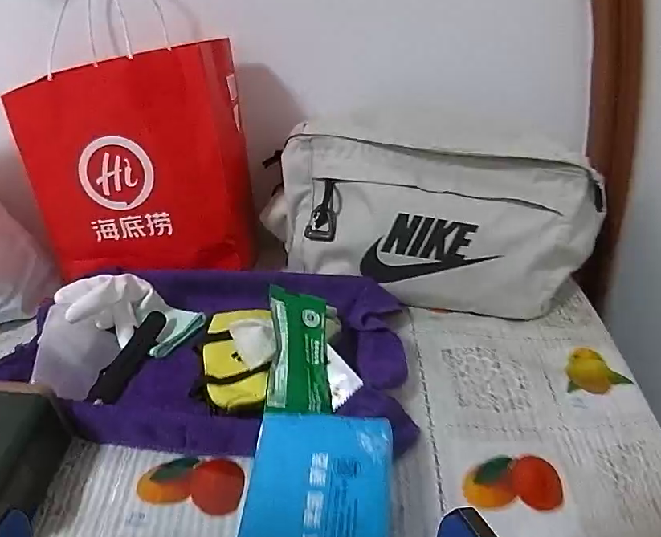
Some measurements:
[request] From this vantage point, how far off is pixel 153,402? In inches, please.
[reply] 15.8
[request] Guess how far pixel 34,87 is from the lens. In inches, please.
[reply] 16.7
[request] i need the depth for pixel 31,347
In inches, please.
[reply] 16.3
